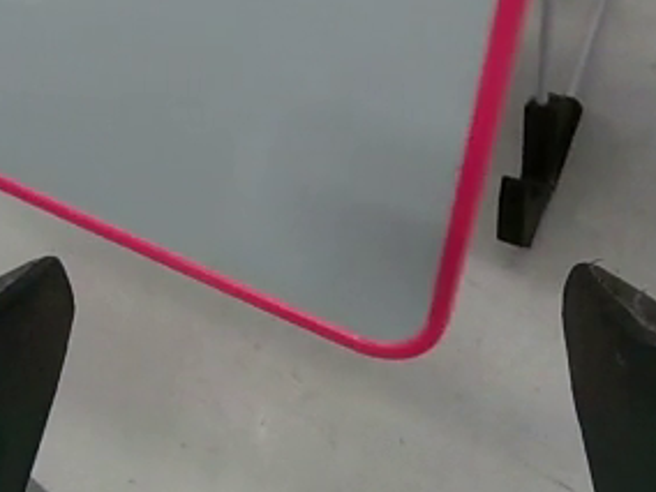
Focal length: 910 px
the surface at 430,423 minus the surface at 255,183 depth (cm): 17.3
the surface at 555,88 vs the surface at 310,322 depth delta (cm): 16.1
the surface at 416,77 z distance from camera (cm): 20.5
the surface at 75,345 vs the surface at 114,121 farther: surface at 75,345
